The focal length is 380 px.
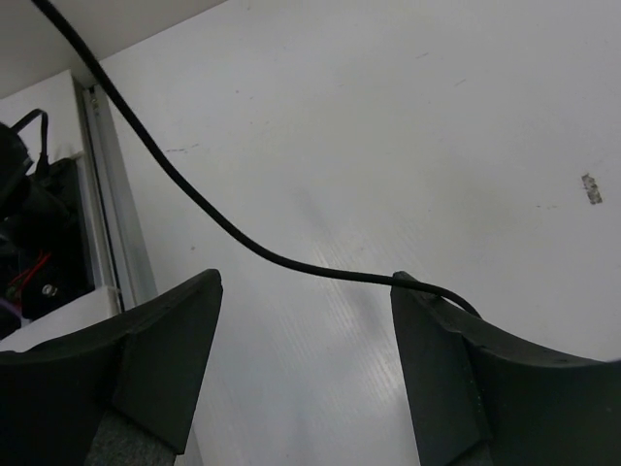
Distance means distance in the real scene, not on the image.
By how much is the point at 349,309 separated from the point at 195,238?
171 mm

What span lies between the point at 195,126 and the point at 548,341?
42.0cm

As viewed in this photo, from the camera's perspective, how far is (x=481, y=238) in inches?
12.65

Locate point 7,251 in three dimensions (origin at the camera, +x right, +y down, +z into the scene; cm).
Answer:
(-32.7, 2.3, 39.5)

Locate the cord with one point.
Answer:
[209, 206]

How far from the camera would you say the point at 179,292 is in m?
0.114

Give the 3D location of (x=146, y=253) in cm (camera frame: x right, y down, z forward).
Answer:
(-17.4, 2.4, 38.1)

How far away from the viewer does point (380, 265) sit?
327 mm

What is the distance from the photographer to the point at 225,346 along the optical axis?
317mm

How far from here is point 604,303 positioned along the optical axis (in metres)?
0.278

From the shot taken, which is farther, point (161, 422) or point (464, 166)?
point (464, 166)

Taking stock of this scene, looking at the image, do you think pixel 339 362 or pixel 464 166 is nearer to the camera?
pixel 339 362

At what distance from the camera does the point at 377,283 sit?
1.044ft

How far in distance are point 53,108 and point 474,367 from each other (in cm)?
63.4

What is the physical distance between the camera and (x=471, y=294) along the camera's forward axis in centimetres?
30.0

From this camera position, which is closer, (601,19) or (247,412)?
(247,412)

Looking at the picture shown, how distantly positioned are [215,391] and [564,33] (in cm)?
51.3

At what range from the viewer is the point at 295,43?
504mm
